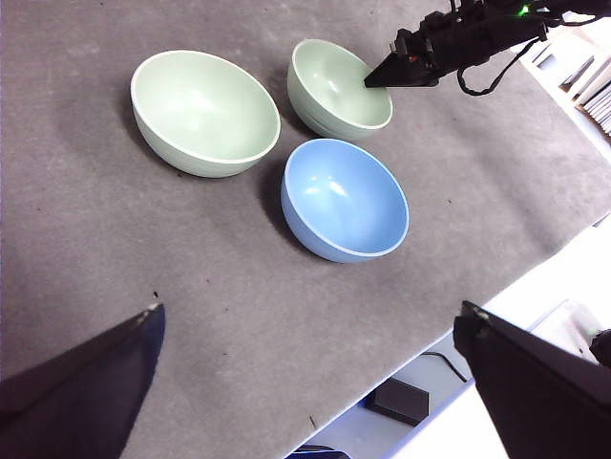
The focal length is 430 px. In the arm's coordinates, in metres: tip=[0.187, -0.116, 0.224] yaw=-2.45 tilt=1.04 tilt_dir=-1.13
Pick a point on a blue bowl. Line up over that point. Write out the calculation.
Blue bowl: pixel (345, 205)
Where the gripper would land: (184, 446)
Error right in the image ≈ 0.129 m
Error up in the image ≈ 0.247 m
Image right, in the arm's axes = (cos(yaw), sin(yaw)) = (cos(-2.45), sin(-2.45)) = (-0.770, -0.638)
Image up, in the arm's axes = (-sin(yaw), cos(yaw)) = (0.638, -0.770)
Move = error right × image right + error up × image up = 0.129 × (-0.770, -0.638) + 0.247 × (0.638, -0.770) = (0.058, -0.272) m
New position = tip + move = (0.187, -0.116) + (0.058, -0.272) = (0.245, -0.388) m
Distance to move = √(0.058² + (-0.272)²) = 0.278 m
Lined up before moving (within 0.02 m)? 0.278 ≥ 0.02, so no
